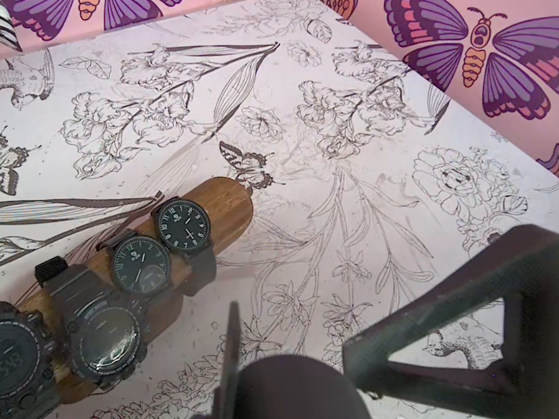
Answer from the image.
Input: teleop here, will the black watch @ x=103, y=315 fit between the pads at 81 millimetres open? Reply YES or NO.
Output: YES
